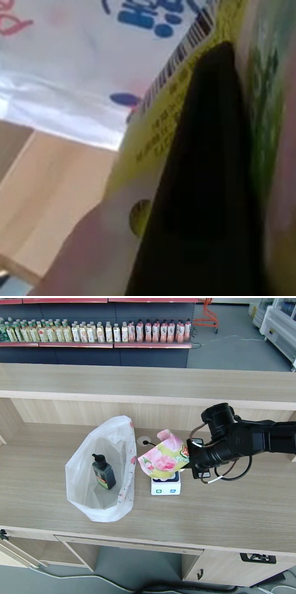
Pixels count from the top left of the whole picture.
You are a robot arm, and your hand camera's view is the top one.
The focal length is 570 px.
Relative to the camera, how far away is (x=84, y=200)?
2.598ft

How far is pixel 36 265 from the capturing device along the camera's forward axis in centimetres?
78.1

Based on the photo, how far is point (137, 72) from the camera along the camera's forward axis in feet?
0.855

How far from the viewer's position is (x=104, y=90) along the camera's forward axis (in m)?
0.254

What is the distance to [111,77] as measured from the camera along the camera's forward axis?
25.7cm
